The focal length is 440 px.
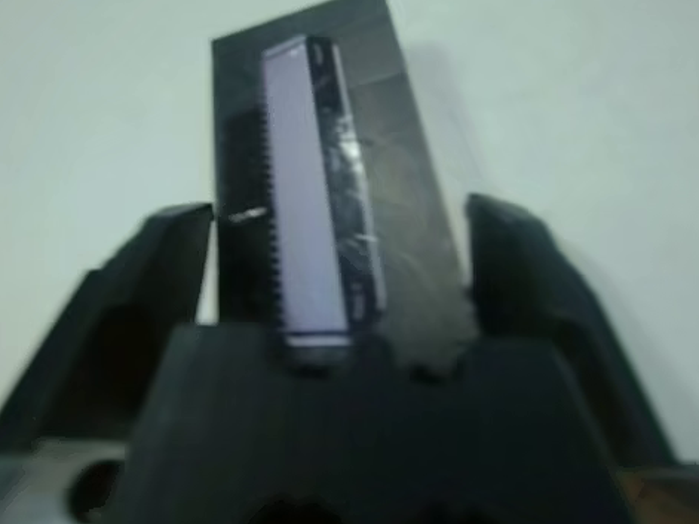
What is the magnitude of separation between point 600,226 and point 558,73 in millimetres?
52

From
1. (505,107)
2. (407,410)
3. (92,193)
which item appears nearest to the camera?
(407,410)

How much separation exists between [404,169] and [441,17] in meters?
0.08

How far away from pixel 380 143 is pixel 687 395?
9.3 cm

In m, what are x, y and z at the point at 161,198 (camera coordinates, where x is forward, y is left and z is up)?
(0.154, 0.067, 0.023)

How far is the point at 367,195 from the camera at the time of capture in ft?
0.33

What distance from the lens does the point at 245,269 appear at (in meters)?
0.10

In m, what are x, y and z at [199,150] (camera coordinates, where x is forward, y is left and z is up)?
(0.156, 0.054, 0.040)

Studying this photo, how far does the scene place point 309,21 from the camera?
12.7 cm

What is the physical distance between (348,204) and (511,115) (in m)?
0.07

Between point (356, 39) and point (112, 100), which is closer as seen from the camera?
point (356, 39)

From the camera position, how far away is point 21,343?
147mm

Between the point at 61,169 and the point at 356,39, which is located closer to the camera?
the point at 356,39

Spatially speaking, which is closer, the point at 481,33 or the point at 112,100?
the point at 481,33

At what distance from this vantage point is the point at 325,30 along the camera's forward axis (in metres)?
0.13

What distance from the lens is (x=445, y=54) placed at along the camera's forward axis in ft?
0.48

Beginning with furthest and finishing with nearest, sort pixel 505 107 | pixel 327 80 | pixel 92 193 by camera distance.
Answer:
pixel 92 193 > pixel 505 107 > pixel 327 80

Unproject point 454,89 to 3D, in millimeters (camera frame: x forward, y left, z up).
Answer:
(142, -34, 56)

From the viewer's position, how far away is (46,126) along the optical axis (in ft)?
0.58

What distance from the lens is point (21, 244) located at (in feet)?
0.53

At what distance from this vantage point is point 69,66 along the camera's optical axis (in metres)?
0.18

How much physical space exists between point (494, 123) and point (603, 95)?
0.03 m
